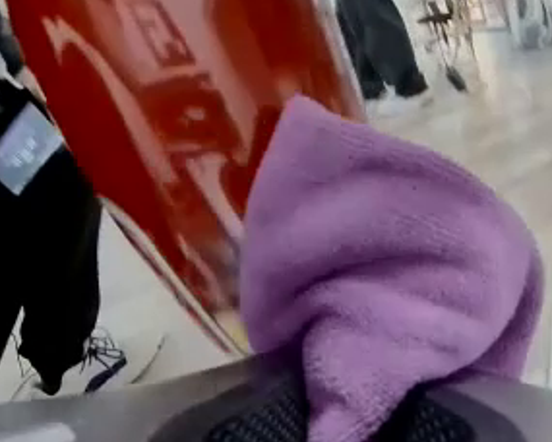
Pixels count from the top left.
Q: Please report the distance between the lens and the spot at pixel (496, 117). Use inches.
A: Around 27.4 inches.
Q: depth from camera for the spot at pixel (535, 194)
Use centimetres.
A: Around 37.8 centimetres.
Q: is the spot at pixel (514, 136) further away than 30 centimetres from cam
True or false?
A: True.
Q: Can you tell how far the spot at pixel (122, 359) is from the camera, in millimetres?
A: Around 493 millimetres.
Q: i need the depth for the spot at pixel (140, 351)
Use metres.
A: Around 0.512 metres.
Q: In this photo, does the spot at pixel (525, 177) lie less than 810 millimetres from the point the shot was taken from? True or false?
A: True.
